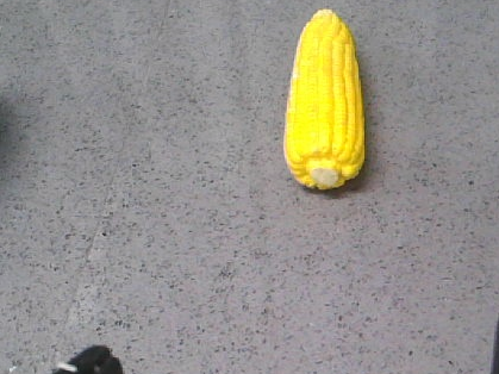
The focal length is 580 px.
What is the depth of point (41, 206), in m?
0.377
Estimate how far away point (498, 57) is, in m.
0.466
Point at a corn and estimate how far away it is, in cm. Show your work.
Location: (323, 117)
Opposite edges: (288, 99), (361, 99)
Size in the image = 361 - 288 = 73 px
Actual size ≈ 4.8 cm
Distance = focal length * actual size / size in the image = 580 * 4.8 / 73 = 38.1 cm
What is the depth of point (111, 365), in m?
0.108
